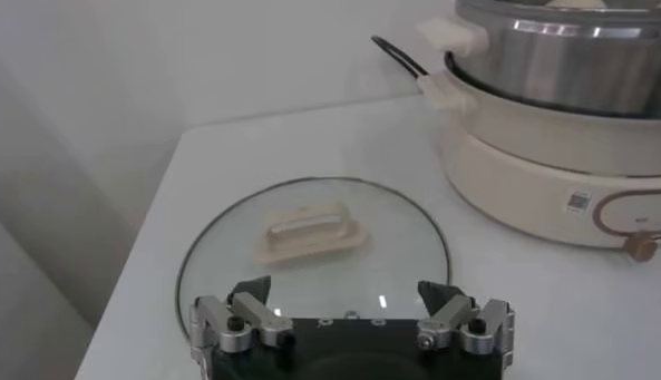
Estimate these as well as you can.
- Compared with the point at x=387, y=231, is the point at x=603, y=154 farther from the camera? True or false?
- False.
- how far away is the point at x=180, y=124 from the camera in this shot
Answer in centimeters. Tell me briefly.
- I'd estimate 64.8 cm.
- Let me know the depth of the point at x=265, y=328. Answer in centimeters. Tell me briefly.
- Estimated at 14.6 cm.
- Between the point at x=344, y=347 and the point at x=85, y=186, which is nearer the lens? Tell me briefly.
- Should be the point at x=344, y=347.
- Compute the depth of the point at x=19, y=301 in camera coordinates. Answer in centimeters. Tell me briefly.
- Somewhere near 58.5 cm.
